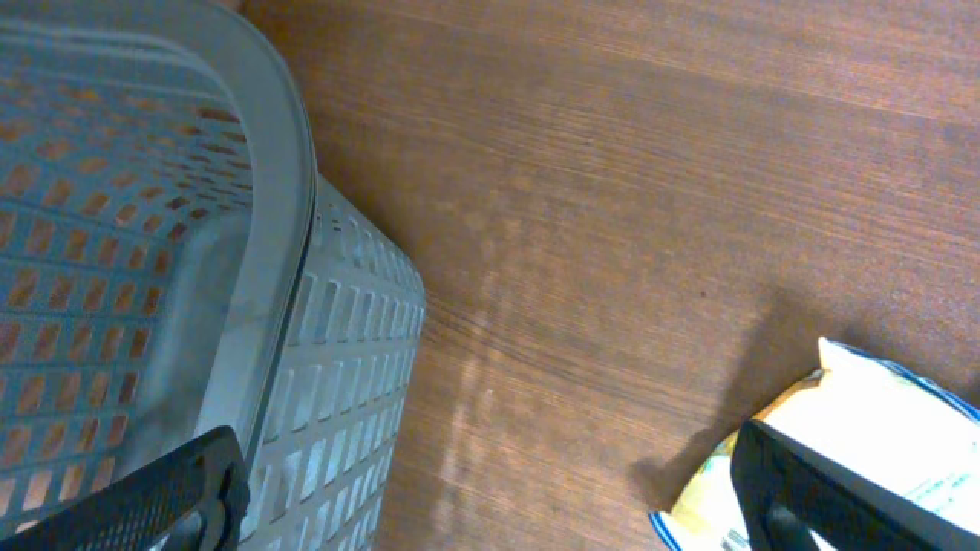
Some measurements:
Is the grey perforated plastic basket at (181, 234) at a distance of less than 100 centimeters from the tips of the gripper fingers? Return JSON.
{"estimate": true}
